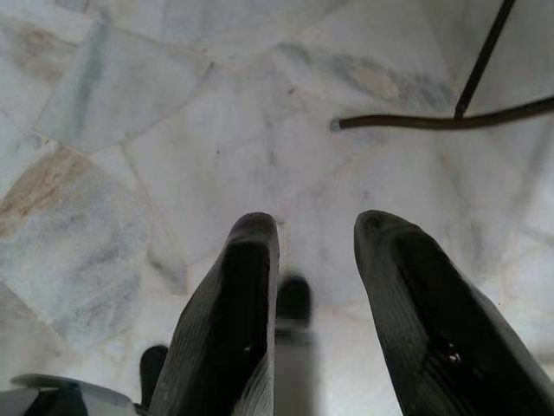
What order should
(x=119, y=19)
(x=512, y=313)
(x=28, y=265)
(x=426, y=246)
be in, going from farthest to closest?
(x=119, y=19) → (x=28, y=265) → (x=512, y=313) → (x=426, y=246)

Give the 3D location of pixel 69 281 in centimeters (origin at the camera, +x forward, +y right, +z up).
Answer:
(72.6, -43.0, -15.6)

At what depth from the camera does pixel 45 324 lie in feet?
2.336

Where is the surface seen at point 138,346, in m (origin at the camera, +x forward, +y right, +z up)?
(0.679, -0.267, -0.272)

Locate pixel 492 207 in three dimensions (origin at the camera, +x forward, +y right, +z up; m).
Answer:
(0.648, 0.403, -0.002)

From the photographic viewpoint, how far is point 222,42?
817 millimetres

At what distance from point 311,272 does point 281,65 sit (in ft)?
1.496

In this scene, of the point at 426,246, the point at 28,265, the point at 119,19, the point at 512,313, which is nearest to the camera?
the point at 426,246

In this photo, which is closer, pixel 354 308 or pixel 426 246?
pixel 426 246

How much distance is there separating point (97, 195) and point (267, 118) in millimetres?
407

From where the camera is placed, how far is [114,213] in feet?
2.449

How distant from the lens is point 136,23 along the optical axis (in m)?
0.863

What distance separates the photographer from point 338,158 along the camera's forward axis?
70.4 centimetres

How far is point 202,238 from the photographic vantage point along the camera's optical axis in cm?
70.8

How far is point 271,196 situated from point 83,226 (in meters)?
0.411

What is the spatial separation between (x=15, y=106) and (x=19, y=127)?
65mm

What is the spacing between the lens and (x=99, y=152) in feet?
2.585

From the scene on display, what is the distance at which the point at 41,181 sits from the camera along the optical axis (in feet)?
2.596

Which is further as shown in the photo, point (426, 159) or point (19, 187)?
point (19, 187)

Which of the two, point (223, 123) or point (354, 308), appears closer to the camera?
point (354, 308)

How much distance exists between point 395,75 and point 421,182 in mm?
243

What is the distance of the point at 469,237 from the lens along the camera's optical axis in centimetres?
64.2

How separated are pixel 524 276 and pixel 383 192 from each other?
11.15 inches
